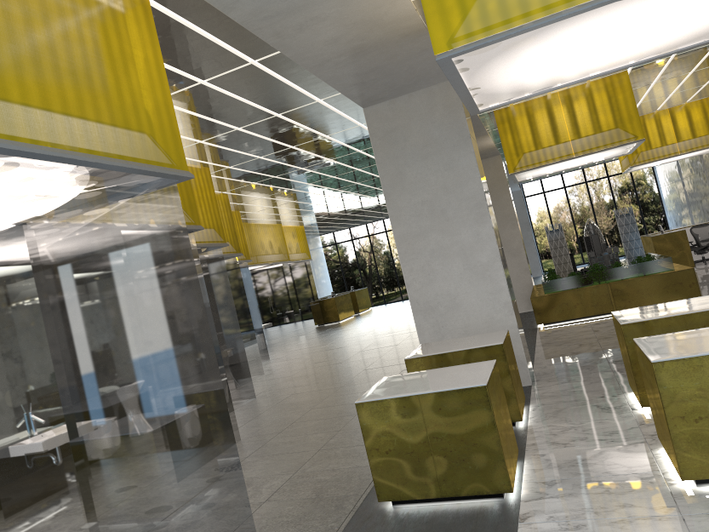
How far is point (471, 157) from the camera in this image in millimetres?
13455

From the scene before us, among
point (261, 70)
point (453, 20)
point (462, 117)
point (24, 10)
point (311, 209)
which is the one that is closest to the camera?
point (24, 10)

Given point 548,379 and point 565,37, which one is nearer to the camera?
point 565,37

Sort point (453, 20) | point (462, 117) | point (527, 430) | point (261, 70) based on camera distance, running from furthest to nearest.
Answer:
point (462, 117) → point (261, 70) → point (527, 430) → point (453, 20)

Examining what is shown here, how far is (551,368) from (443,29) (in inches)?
360

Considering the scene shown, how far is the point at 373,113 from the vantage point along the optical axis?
1378 centimetres

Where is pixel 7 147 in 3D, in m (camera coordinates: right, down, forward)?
(-2.41, -0.86, 4.75)

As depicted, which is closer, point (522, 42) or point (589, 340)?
point (522, 42)

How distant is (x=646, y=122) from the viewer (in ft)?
101

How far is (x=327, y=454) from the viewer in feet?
35.3

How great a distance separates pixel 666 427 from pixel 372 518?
108 inches

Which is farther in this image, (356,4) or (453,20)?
(356,4)

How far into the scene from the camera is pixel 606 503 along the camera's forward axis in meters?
7.16

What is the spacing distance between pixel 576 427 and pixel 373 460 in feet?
10.9

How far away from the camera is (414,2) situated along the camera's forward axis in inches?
366

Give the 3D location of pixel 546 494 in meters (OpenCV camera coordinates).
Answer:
(1.74, 2.19, 7.61)

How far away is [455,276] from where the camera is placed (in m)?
13.6

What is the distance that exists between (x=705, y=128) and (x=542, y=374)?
19.5 metres

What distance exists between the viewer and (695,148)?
99.6 feet

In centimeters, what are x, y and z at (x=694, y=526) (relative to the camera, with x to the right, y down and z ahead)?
(249, 200, 640)

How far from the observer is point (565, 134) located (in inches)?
816

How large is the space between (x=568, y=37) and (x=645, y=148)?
24670 millimetres

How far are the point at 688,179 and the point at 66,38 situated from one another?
127 ft
